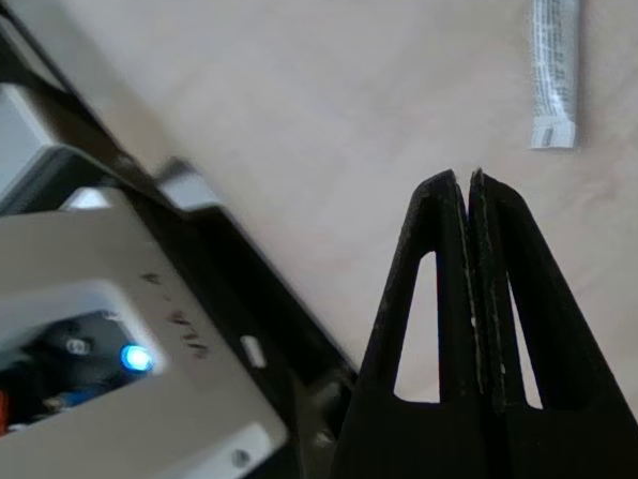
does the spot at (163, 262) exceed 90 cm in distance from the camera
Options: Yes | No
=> No
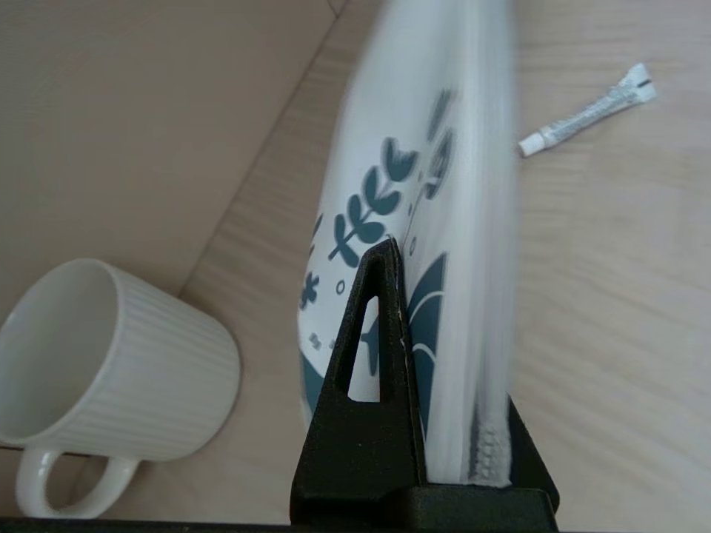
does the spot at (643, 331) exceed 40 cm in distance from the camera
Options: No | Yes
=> No
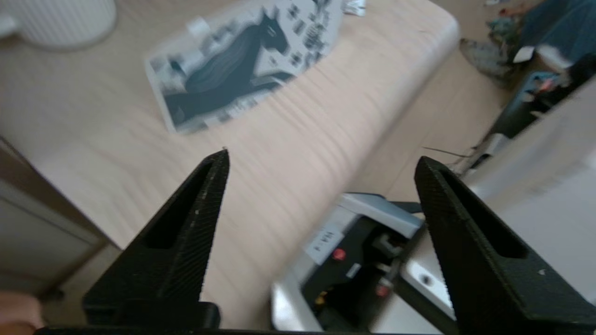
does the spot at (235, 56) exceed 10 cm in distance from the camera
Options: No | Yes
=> Yes
